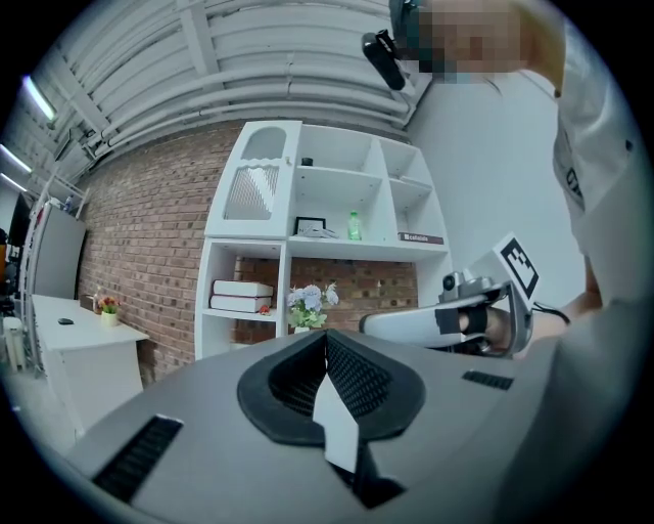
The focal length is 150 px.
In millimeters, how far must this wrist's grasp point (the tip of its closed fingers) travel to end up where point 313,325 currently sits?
447

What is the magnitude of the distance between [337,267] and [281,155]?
1.987 ft

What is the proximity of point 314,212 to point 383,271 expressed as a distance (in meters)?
0.512

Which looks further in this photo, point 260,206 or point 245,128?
point 245,128

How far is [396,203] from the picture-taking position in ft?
2.618

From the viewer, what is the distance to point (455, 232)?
0.852m

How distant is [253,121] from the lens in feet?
3.402

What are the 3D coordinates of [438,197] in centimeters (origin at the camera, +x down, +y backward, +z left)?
(-45.2, -97.4, -87.7)

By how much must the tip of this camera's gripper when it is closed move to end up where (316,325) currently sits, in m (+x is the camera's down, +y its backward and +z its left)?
(0.190, -0.400, 0.034)

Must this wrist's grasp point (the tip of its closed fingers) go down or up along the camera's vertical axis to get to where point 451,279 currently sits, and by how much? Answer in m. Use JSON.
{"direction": "up", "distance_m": 0.027}

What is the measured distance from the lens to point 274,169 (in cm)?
55.4

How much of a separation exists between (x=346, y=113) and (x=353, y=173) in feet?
3.791

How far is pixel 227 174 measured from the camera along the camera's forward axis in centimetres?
52.2

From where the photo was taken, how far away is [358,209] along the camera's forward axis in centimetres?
83.5

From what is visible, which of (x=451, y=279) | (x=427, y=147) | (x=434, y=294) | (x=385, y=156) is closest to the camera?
(x=451, y=279)

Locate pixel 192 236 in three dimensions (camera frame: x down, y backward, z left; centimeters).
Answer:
(-11.5, -75.6, 78.4)

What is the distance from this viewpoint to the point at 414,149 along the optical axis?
2.421 ft

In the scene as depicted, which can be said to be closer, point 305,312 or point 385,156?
point 305,312

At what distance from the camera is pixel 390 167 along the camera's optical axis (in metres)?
0.888

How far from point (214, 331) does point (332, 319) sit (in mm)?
536

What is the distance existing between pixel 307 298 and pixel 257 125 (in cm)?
86.0

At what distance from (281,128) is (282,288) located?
74.1cm

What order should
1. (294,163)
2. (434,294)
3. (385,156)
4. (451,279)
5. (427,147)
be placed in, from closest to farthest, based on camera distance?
1. (451,279)
2. (294,163)
3. (434,294)
4. (385,156)
5. (427,147)

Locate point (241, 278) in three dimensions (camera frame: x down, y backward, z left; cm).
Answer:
(11.8, -74.0, 42.5)

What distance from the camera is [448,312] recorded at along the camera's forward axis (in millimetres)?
80

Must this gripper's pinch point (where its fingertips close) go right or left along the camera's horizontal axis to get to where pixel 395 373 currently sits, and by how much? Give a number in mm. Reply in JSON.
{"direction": "right", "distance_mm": 20}

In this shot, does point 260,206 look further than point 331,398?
Yes
